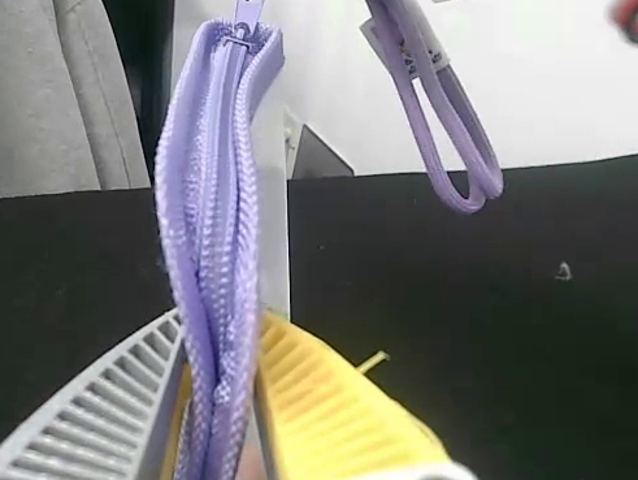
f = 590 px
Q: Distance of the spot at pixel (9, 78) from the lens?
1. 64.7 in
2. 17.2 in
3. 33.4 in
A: 2
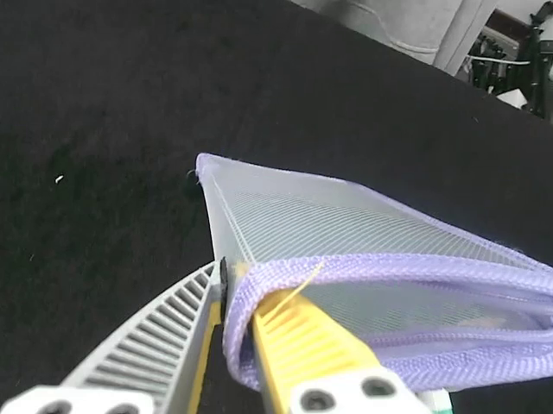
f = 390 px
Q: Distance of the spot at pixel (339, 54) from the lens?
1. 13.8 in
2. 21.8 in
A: 1
